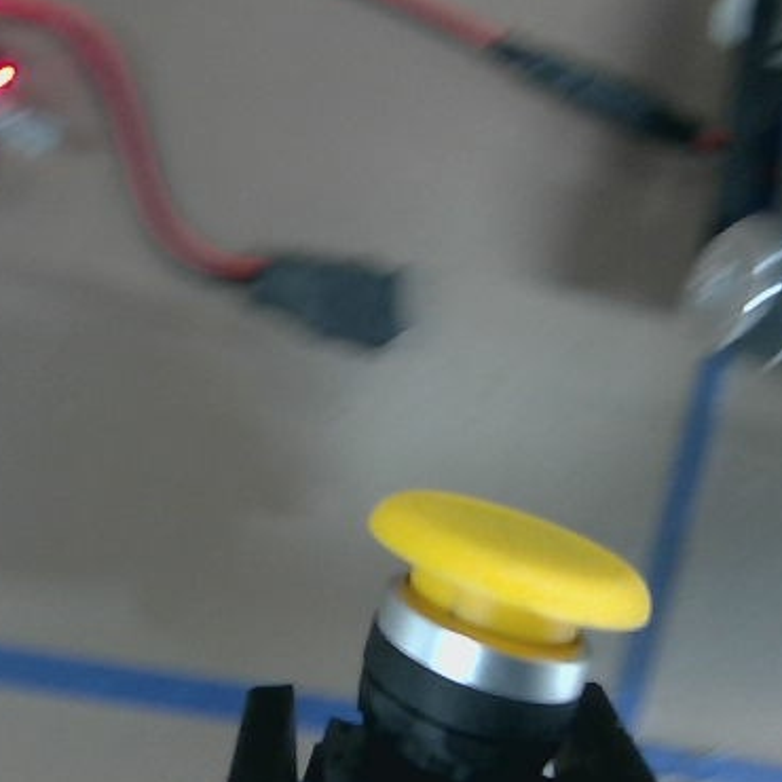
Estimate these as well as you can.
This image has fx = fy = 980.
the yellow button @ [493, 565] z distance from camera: 13.1 cm
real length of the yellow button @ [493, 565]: 4.1 cm
